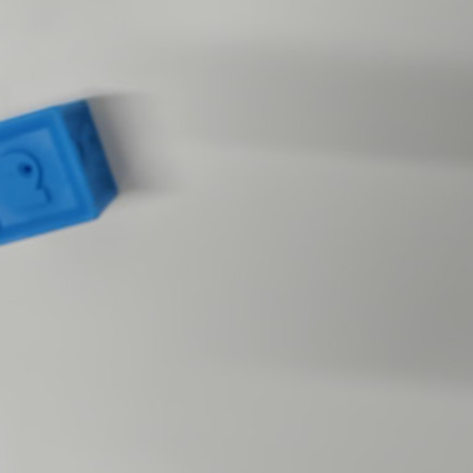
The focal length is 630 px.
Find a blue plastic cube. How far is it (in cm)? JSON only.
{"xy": [35, 171], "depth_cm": 29.2}
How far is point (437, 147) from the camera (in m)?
0.338
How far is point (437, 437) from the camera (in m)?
0.384
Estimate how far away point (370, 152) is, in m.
0.339
